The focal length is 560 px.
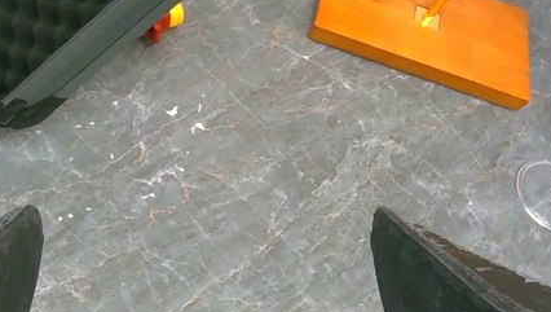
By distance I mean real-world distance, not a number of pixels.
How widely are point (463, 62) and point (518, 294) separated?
475mm

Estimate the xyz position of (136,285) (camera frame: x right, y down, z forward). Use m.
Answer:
(-0.096, 0.089, 0.376)

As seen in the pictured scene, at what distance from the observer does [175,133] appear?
43.8cm

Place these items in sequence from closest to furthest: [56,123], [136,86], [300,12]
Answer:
[56,123], [136,86], [300,12]

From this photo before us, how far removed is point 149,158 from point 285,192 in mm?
109

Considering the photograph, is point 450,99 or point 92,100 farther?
point 450,99

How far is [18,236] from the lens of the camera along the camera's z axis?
12.4cm

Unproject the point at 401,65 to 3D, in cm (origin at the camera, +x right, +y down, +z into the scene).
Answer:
(11.4, -8.4, 53.0)

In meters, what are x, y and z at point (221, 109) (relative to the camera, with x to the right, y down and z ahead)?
(-0.046, -0.039, 0.461)

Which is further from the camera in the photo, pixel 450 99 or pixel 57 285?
pixel 450 99

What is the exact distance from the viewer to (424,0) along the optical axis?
56.2cm

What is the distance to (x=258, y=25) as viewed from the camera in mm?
515

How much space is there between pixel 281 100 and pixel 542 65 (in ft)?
0.959

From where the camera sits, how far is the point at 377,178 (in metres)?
0.473

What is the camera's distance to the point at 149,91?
449 mm

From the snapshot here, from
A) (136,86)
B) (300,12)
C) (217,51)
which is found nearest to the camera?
(136,86)

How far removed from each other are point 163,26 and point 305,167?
0.169 metres

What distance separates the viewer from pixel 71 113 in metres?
0.420

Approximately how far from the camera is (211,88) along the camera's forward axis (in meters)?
0.468

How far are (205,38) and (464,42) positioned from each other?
0.248 meters

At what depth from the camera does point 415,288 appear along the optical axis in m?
0.121

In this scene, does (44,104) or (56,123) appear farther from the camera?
(56,123)

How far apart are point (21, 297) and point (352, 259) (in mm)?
329
